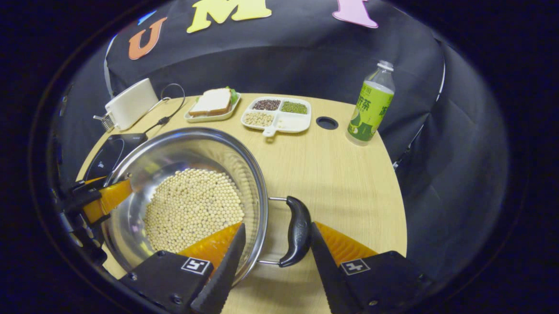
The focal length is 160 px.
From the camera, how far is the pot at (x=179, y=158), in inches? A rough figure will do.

9

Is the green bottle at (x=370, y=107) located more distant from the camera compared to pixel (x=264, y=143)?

no

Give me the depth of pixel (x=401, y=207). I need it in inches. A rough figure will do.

8

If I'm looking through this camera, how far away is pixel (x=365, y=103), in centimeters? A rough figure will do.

24

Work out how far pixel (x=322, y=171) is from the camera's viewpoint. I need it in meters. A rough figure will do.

0.26

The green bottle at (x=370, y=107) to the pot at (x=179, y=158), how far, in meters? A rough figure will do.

0.35

